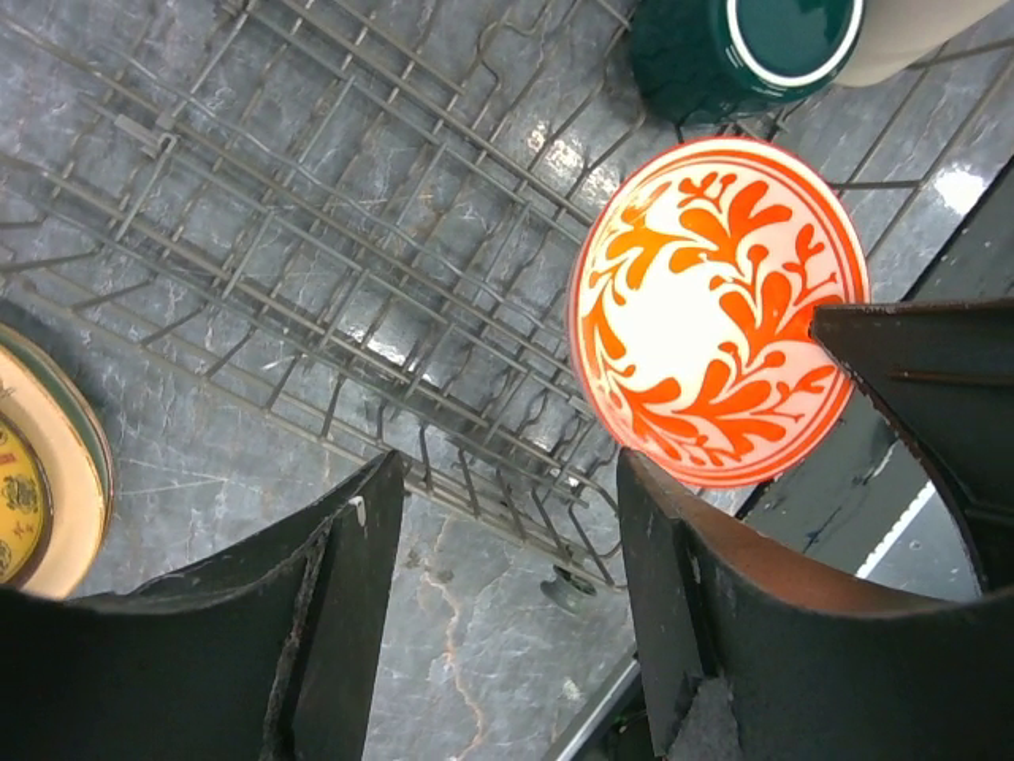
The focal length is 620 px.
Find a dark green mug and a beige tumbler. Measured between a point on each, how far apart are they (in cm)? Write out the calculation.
Dark green mug: pixel (713, 62), depth: about 28.6 cm
Beige tumbler: pixel (903, 30), depth: about 30.9 cm
Offset in the image plane: about 10.7 cm
Depth offset = 30.9 - 28.6 = 2.3 cm
Distance = sqrt(offset in the image plane^2 + depth offset^2) = sqrt(10.7^2 + 2.3^2) = 10.9 cm
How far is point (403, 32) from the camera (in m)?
0.34
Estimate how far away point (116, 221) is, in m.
0.34
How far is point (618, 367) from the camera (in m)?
0.24
